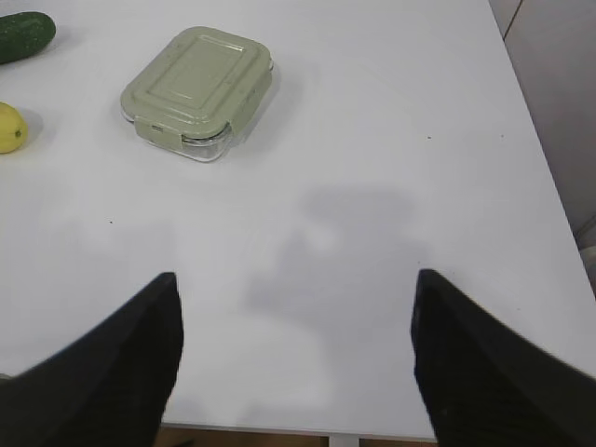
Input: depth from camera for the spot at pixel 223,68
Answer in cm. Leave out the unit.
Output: 42.6
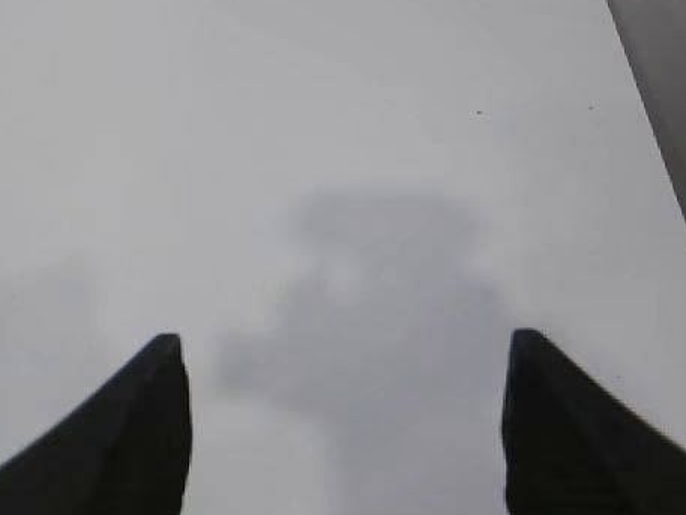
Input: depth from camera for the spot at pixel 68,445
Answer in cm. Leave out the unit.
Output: 8.5
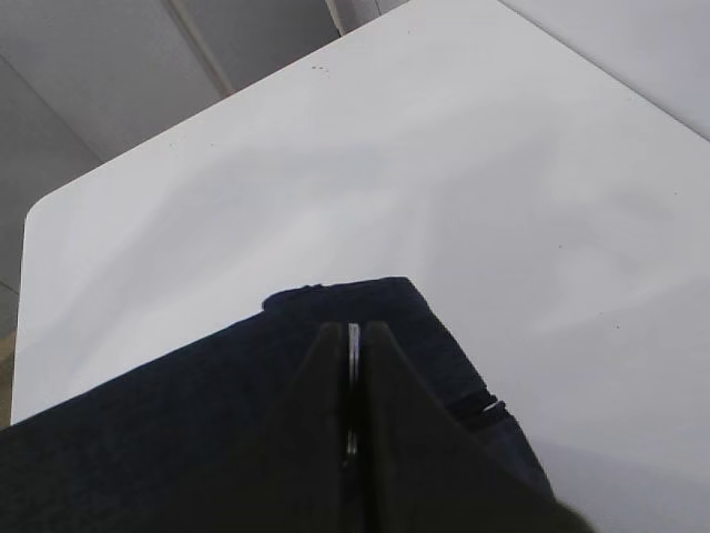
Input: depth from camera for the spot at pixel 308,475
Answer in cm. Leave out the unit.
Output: 6.6
